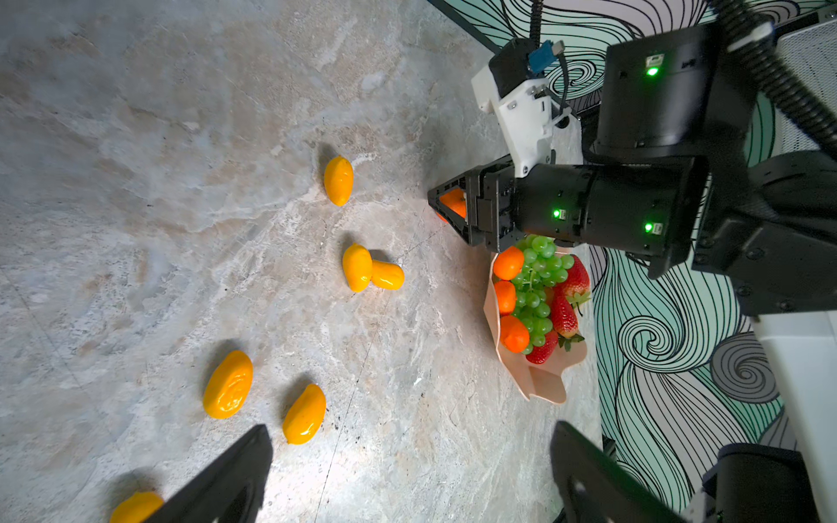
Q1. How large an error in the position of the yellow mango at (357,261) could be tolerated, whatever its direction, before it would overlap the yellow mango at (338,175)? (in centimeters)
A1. 3.3 cm

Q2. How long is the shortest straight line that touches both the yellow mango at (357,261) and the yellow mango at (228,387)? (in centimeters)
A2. 9.0 cm

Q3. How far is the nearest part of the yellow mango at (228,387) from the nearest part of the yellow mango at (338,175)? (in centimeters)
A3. 12.5 cm

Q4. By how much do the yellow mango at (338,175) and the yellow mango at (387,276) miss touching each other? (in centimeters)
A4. 5.5 cm

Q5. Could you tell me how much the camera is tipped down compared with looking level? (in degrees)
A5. 48°

